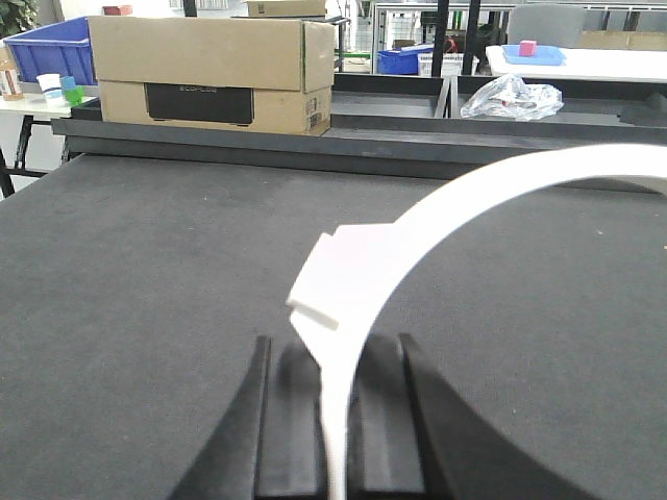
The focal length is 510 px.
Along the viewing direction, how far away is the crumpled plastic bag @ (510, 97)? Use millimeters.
1612 millimeters or so.
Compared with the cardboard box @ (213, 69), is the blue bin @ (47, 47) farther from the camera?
Yes.
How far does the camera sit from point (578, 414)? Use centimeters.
51.5 centimeters, roughly.
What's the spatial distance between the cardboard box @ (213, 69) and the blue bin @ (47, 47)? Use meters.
Straight line: 1.128 meters.
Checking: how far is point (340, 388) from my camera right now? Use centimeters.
About 9.3 centimeters from the camera.
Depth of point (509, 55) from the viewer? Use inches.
It's roughly 99.2 inches from the lens.
